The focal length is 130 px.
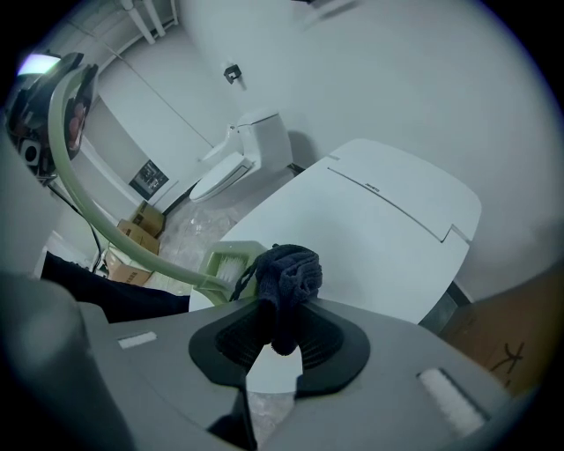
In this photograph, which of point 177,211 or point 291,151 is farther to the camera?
point 177,211

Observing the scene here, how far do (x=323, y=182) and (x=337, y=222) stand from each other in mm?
121

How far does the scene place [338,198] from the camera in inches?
10.27

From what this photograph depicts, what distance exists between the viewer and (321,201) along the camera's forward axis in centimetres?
27.6

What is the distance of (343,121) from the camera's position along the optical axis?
17.74 inches

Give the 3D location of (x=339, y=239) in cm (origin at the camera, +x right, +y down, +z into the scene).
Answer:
(9.9, 1.6, 21.6)

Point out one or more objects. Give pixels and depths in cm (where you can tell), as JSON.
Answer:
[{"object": "handle", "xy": [84, 202]}, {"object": "cloth", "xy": [288, 275], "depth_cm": 9.9}]

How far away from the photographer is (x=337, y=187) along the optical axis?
0.278m

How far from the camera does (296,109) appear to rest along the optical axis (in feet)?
2.066

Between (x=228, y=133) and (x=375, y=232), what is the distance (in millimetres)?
1746

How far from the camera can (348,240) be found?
207 mm

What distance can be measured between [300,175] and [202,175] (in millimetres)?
2467

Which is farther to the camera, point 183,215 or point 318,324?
point 183,215

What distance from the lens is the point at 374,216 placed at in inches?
8.25

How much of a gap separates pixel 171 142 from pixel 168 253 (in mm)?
1766

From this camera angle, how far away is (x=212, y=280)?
0.115 m

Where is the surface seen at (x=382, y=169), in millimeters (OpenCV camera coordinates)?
(236, -140, 250)

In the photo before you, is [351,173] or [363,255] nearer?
[363,255]
